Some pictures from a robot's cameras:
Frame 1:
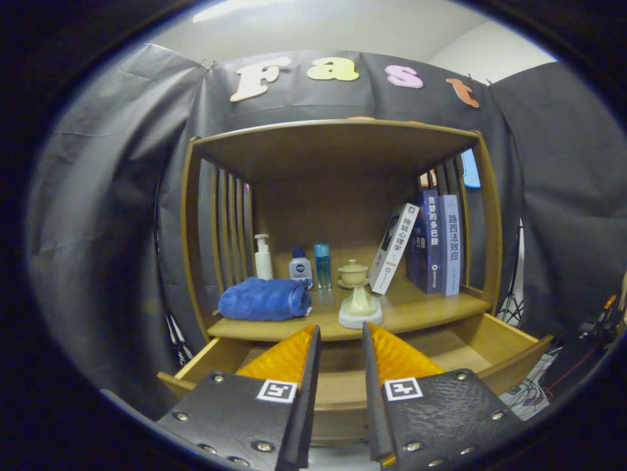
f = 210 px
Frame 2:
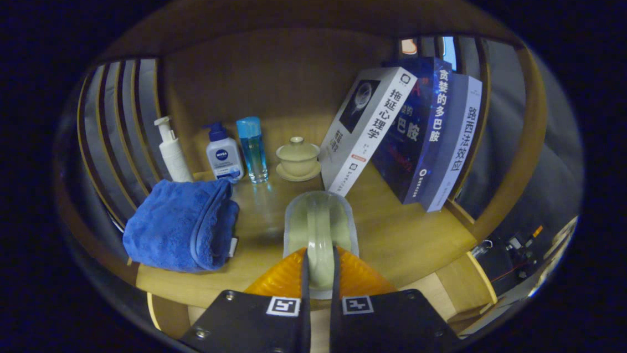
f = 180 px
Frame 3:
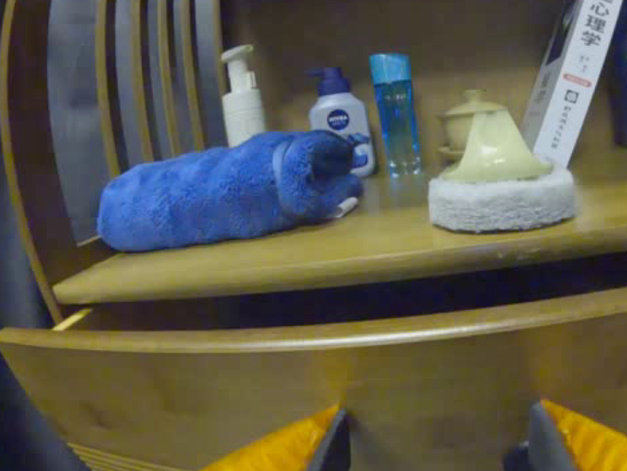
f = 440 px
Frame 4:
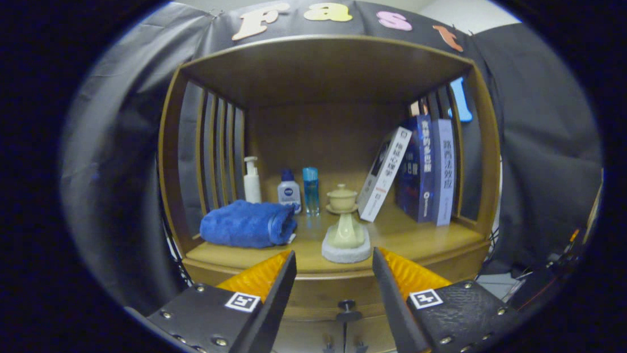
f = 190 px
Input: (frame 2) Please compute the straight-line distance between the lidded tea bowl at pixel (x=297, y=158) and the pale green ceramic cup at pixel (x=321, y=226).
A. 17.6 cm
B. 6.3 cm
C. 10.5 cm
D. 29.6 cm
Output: A. 17.6 cm
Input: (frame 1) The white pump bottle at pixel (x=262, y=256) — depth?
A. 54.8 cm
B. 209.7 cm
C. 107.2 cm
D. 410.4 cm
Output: A. 54.8 cm
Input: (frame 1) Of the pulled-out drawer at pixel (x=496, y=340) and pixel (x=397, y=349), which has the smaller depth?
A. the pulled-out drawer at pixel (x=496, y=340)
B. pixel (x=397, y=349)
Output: B. pixel (x=397, y=349)
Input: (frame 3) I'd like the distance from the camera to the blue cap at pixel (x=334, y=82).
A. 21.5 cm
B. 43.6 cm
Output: B. 43.6 cm
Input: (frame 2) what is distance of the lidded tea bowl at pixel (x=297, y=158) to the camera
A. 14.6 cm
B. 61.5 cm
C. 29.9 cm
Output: C. 29.9 cm
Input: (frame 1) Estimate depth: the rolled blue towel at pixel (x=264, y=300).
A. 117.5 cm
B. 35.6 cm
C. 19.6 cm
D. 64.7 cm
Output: B. 35.6 cm
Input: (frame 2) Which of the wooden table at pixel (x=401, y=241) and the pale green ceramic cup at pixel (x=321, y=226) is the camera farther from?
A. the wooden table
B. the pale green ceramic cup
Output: A. the wooden table
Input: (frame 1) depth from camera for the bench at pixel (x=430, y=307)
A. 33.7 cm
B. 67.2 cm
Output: A. 33.7 cm
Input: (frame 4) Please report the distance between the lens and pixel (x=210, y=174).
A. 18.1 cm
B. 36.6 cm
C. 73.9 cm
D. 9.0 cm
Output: B. 36.6 cm
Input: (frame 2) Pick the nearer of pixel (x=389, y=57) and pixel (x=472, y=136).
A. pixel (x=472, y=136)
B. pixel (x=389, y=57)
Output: A. pixel (x=472, y=136)
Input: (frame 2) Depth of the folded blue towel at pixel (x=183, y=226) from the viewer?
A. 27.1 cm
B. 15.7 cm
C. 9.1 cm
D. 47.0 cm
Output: B. 15.7 cm
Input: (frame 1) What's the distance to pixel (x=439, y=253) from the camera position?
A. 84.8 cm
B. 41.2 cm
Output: B. 41.2 cm
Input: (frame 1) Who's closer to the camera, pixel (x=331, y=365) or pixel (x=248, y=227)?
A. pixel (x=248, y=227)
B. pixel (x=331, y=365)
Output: B. pixel (x=331, y=365)
